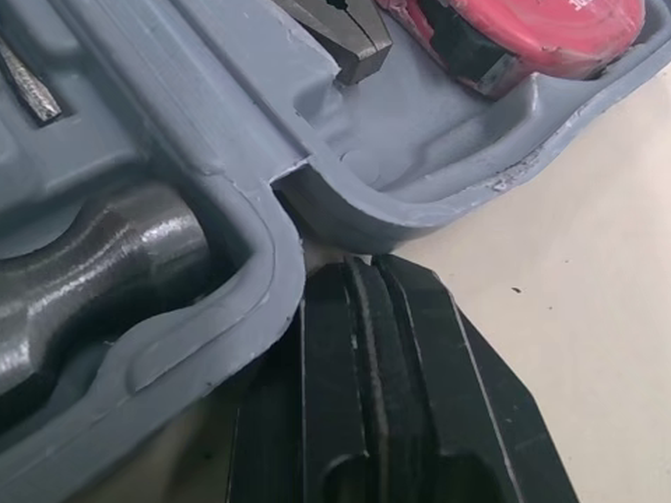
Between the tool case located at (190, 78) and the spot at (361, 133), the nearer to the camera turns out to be the tool case located at (190, 78).
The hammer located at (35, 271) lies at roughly 66 mm from the camera.
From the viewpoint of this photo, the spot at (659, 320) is 120 mm away.
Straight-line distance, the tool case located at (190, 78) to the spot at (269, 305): 40 mm.
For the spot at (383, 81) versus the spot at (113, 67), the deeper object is the spot at (383, 81).
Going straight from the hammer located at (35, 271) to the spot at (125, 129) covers 28 mm.
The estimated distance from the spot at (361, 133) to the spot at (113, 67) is 48 mm.
